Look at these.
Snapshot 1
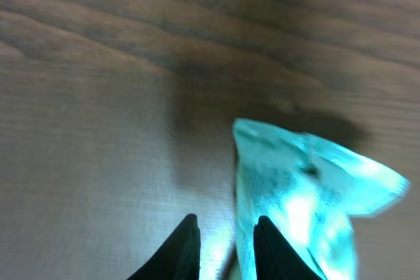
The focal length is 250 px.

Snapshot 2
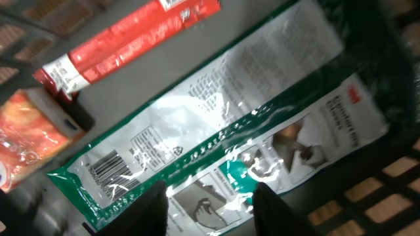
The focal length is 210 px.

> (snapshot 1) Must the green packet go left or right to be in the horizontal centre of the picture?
Left.
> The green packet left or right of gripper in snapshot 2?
Right.
